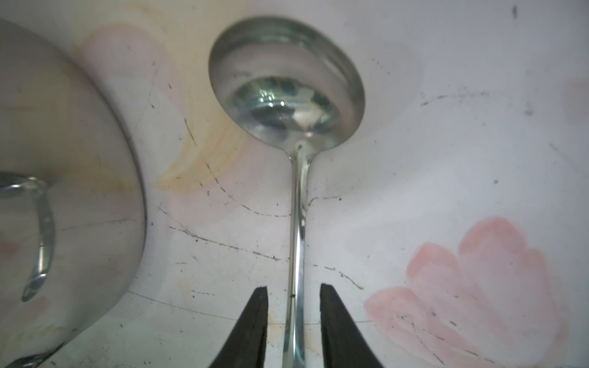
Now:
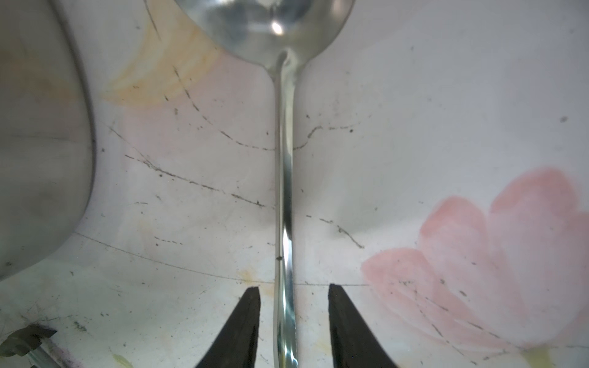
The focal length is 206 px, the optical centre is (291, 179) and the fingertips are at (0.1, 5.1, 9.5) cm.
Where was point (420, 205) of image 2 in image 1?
[402, 251]
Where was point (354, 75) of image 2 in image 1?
[337, 161]
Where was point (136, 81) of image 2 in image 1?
[179, 174]
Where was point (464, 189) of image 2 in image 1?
[434, 236]
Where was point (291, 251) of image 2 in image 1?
[301, 290]
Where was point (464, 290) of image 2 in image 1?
[454, 320]
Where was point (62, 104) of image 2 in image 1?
[127, 197]
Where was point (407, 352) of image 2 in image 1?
out of view
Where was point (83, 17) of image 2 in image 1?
[142, 134]
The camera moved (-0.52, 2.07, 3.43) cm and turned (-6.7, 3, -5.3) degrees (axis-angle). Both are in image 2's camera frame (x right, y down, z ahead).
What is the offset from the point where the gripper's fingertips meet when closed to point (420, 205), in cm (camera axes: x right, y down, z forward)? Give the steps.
Match in image 1: (402, 251)
Lens distortion: small
Without the rotation = (402, 251) rotated by (6.7, -3, 5.3) degrees = (379, 232)
Disparity in x = 379 - 420 = -41 px
Pixels from centre = 379 - 291 = 88 px
Depth = (focal length * move right - pixels from centre * move ahead) / disparity = (206 * (-0.52) - 88 * 3.43) / (-41) = (-107.12 - 301.84) / (-41) = -408.96 / (-41) = 10.0 cm
Right of the camera = (x - centre x) * depth / focal length = (420 - 291) * 10.0 / 206 = 6.3 cm
Down from the camera = (y - centre y) * depth / focal length = (205 - 179) * 10.0 / 206 = 1.3 cm
From the fingertips = (right, down, depth) - fingertips = (6.3, 1.3, 10.0) - (0.1, 5.1, 9.5) = (6.2, -3.8, 0.5) cm
Would the fingertips close on that exact spot? no
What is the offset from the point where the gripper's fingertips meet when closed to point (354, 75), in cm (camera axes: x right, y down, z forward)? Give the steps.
Match in image 1: (337, 161)
Lens distortion: small, but non-square pixels can throw off triangulation
Depth ~ 9.3 cm
Right of the camera ~ 2.8 cm
Down from the camera ~ -4.4 cm
From the fingertips = (right, down, depth) - fingertips = (2.8, -4.4, 9.3) - (0.1, 5.1, 9.5) = (2.7, -9.5, -0.2) cm
Would the fingertips close on that exact spot? no
